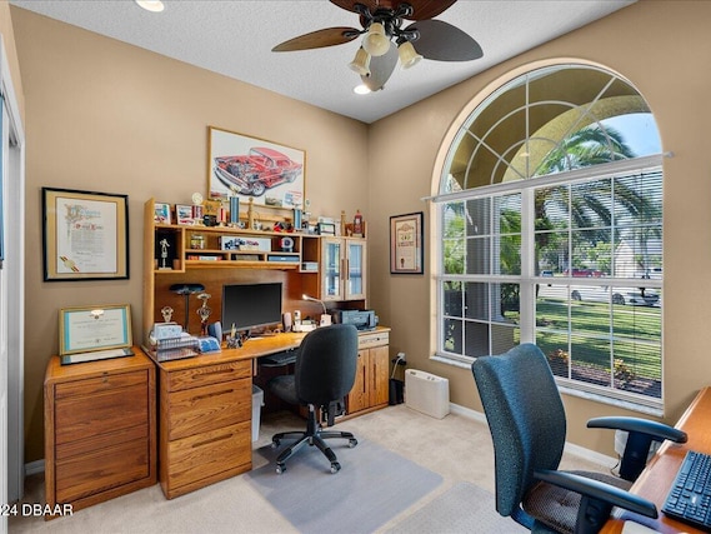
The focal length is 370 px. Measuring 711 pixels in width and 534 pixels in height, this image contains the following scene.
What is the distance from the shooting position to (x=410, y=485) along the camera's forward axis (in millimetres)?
2358

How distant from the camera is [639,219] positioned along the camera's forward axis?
2.44 meters

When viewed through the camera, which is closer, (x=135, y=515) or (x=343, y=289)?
(x=135, y=515)

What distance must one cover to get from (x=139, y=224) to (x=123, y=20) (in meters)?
1.41

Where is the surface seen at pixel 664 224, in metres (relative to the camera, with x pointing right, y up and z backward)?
(1.96, 0.27, -2.25)

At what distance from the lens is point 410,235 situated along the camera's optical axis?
3907mm

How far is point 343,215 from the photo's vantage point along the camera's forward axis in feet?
12.9

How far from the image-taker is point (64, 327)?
2.60m

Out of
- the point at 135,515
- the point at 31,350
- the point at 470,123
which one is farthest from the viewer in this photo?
the point at 470,123

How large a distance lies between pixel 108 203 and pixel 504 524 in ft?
11.0

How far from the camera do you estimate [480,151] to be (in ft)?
11.3

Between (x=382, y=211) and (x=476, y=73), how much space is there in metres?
1.67

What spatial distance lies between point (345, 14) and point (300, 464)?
10.3 feet

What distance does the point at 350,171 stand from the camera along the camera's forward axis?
168 inches

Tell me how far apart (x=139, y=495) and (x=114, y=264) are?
5.20 ft

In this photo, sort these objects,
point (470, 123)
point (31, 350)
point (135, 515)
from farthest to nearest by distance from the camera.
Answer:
point (470, 123) → point (31, 350) → point (135, 515)

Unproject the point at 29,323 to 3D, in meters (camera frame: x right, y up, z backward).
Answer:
(-2.18, -0.38, -2.57)

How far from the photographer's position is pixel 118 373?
2.30 meters

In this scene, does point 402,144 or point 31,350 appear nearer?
point 31,350

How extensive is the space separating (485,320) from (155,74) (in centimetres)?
350

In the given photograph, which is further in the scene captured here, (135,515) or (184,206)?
(184,206)

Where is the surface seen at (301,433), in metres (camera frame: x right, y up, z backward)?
(-0.41, -1.29, -2.86)

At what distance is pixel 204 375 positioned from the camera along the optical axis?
2405 millimetres
